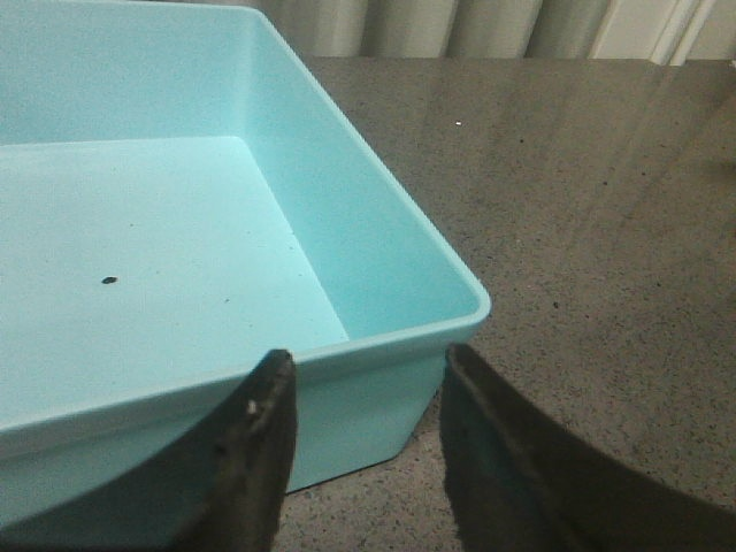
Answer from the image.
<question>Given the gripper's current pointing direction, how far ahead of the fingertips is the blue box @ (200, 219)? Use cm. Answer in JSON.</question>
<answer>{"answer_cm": 25.9}</answer>
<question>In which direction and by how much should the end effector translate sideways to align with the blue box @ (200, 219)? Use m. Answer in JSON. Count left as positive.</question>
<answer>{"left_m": 0.106}</answer>
